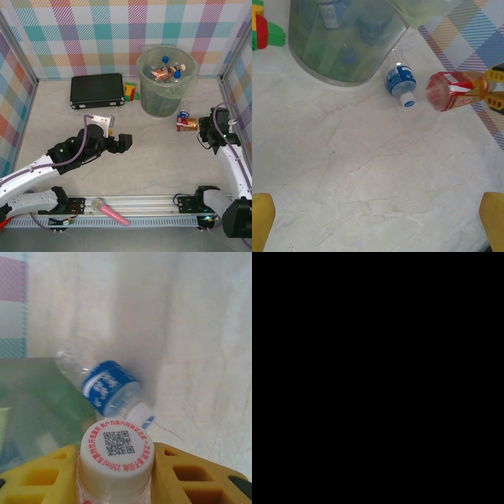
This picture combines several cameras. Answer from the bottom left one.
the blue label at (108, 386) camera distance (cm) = 23.6
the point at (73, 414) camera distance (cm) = 29.3
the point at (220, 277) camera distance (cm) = 19.8
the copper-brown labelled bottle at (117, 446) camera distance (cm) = 7.8
